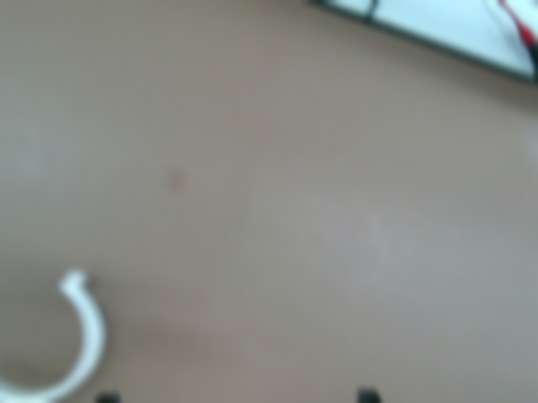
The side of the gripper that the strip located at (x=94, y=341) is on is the left.
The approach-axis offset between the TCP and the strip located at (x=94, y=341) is 32cm.
